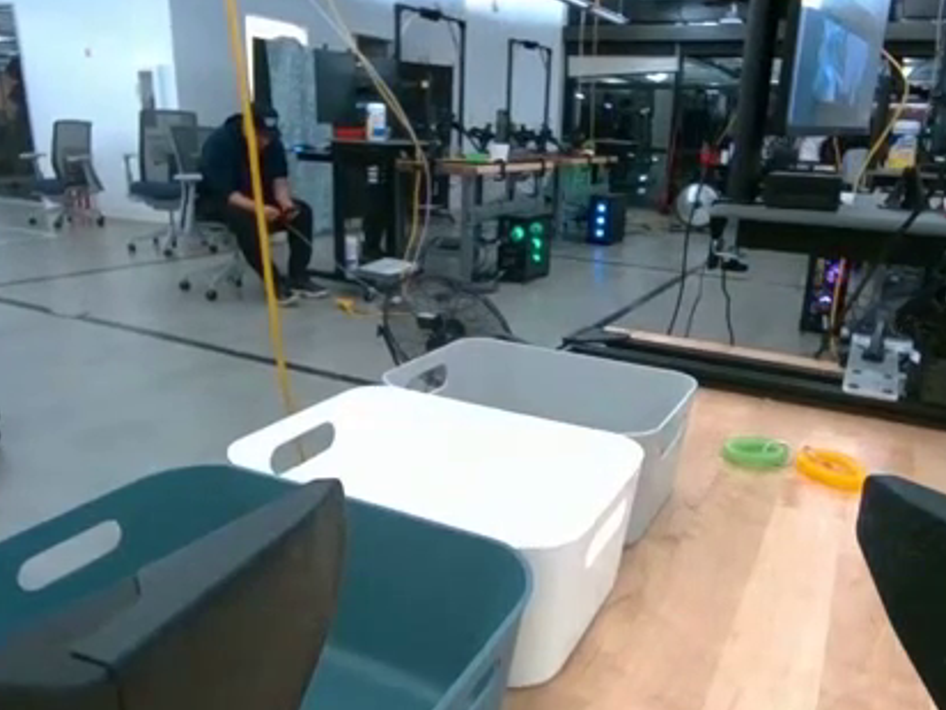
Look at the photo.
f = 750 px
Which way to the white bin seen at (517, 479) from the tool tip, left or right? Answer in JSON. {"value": "left"}
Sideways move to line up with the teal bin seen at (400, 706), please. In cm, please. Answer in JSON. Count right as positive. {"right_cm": -6.6}
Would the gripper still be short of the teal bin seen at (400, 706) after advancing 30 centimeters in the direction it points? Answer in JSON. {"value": false}
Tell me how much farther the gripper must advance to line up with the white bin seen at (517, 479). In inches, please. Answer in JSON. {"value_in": 11.7}
